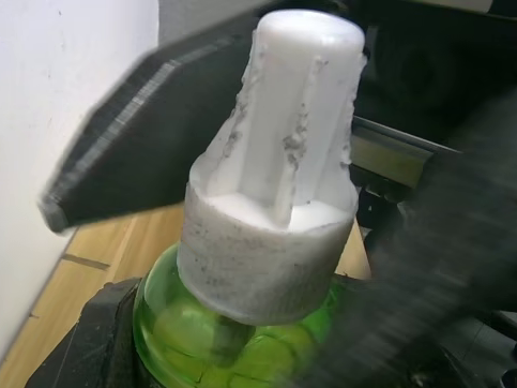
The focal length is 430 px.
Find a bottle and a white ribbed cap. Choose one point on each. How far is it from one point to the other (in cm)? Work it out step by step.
Bottle: at (234, 306), depth ≈ 6.2 cm
White ribbed cap: at (272, 197), depth ≈ 5.6 cm
Offset in the image plane ≈ 1.6 cm
Depth offset = 6.2 − 5.6 = 0.6 cm
Straight-line distance = √(offset in the image plane² + depth offset²) = √(1.6² + 0.6²) = 1.7 cm
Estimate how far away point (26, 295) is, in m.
0.375
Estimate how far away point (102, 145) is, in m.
0.065
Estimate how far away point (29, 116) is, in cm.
32.9
